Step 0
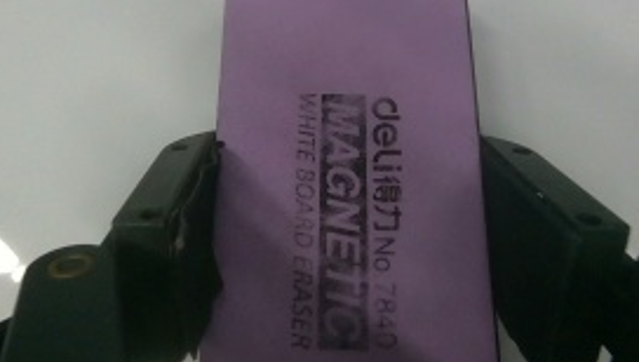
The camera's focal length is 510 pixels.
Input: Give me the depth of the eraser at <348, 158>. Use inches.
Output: approximately 3.4 inches
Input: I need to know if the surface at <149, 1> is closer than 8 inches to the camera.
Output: yep
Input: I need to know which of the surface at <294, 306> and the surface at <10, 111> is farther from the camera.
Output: the surface at <10, 111>
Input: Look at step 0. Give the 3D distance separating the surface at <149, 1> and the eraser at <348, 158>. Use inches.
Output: approximately 3.5 inches
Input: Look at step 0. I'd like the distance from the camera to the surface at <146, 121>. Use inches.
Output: approximately 5.2 inches
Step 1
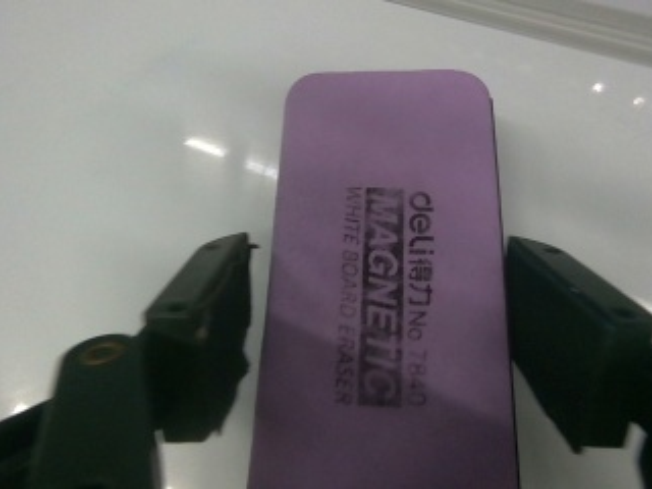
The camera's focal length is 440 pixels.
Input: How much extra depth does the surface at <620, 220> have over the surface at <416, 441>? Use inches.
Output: approximately 1.8 inches
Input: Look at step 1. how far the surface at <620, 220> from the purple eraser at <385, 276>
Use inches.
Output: approximately 3.2 inches
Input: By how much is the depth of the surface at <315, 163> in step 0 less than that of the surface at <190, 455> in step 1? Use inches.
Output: 1.1 inches
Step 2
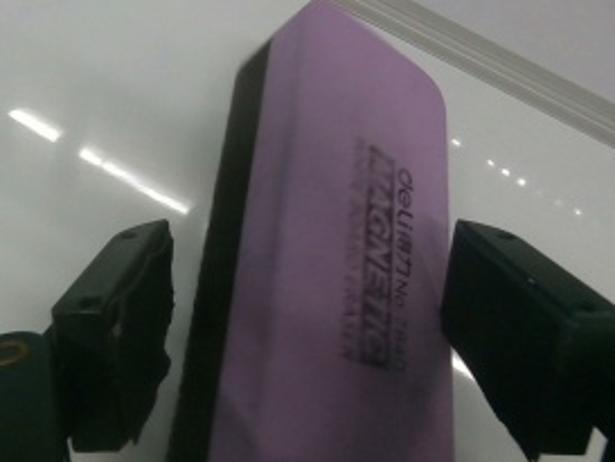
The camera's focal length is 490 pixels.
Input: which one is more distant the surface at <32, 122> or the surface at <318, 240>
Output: the surface at <32, 122>
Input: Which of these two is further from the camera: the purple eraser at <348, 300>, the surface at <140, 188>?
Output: the surface at <140, 188>
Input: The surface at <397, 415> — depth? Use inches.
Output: approximately 3.3 inches
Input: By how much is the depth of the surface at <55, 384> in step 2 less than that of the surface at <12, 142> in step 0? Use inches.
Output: 2.9 inches
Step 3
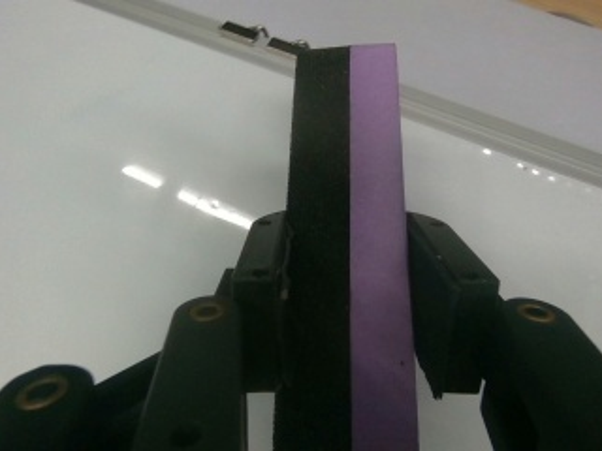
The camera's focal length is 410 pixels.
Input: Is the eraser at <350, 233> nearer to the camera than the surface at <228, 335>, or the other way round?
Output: the surface at <228, 335>
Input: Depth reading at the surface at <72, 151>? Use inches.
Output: approximately 6.8 inches
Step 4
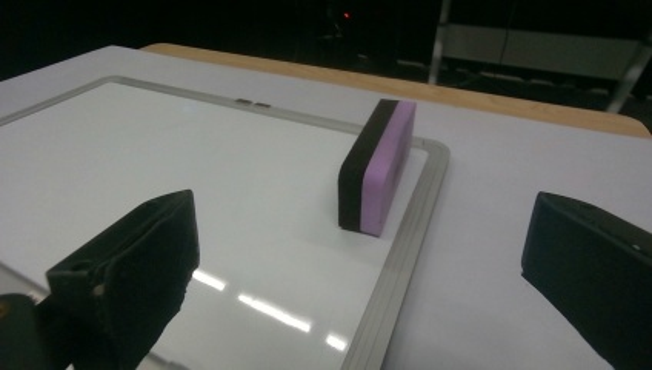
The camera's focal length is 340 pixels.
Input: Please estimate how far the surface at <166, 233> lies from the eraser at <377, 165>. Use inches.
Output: approximately 5.8 inches
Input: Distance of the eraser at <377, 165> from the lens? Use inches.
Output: approximately 7.9 inches
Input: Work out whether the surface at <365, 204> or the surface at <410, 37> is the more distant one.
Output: the surface at <410, 37>
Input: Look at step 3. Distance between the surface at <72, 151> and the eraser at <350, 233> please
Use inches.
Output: approximately 5.4 inches
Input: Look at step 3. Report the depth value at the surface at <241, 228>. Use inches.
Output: approximately 6.3 inches
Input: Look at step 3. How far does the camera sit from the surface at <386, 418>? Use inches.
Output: approximately 3.1 inches
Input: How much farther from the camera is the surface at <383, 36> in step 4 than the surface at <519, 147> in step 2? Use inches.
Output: 64.6 inches
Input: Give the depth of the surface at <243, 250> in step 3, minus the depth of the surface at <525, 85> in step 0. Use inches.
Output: -1.8 inches
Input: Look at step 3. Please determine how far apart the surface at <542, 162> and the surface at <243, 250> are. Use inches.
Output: approximately 6.1 inches
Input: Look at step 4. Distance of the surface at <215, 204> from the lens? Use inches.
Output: approximately 9.8 inches
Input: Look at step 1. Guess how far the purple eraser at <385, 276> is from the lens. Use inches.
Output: approximately 3.2 inches
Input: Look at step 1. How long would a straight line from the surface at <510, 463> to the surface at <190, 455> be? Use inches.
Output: approximately 3.1 inches
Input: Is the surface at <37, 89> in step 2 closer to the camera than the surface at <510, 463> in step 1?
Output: nope
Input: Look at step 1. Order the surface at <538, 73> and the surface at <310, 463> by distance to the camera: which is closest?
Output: the surface at <310, 463>
